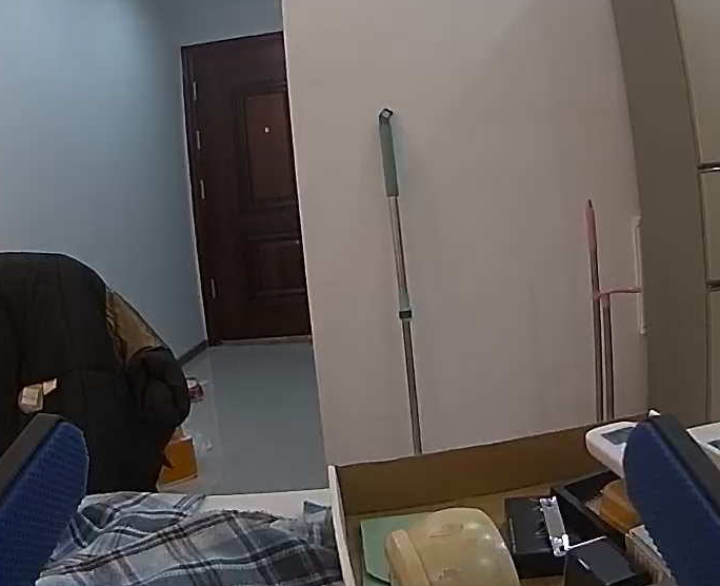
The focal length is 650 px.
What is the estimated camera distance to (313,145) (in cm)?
174.4

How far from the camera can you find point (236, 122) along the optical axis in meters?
4.345

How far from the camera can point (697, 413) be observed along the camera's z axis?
1.342 metres

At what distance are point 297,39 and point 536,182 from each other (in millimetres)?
775

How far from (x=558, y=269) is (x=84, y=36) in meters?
2.604

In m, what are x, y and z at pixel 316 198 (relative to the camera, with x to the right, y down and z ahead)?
(-0.120, -0.257, 1.760)

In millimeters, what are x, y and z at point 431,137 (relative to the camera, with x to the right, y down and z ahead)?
(193, -418, 1711)

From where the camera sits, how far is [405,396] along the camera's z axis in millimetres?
1799

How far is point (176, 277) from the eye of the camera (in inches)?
161.61

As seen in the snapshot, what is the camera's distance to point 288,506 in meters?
0.471

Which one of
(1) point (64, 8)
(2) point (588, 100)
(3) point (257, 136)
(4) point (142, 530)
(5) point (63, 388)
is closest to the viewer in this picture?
(4) point (142, 530)

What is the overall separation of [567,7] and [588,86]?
23.5 centimetres

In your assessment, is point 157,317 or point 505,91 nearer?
point 505,91

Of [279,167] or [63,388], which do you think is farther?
[279,167]

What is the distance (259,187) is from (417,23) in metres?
2.837

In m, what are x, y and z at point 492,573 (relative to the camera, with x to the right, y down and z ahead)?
(0.056, 0.121, 0.256)

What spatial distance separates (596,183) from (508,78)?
1.235 ft

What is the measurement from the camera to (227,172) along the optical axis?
4.399 meters

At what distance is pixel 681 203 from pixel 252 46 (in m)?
3.606

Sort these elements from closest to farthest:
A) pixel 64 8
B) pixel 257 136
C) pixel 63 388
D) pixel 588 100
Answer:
pixel 63 388
pixel 588 100
pixel 64 8
pixel 257 136

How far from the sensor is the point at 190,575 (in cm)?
33.4

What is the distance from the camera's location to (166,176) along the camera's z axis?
4.027 meters

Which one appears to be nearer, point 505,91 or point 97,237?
point 505,91
